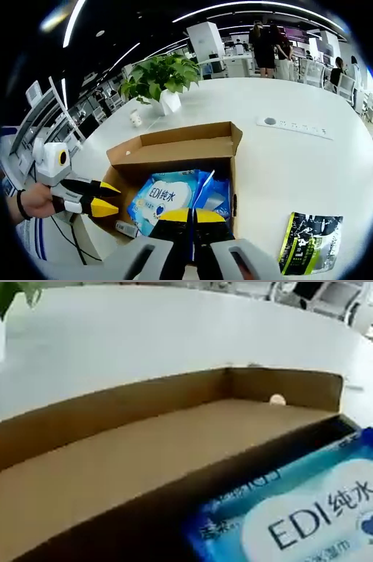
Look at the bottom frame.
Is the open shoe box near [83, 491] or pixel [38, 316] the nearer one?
The open shoe box near [83, 491].
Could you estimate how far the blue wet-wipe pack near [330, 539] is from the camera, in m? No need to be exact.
0.15 meters.
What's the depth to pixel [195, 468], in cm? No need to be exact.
17 centimeters.
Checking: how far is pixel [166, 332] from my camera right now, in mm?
582 millimeters.
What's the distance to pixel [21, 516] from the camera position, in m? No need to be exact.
0.15 meters.
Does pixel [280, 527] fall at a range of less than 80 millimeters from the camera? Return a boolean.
False
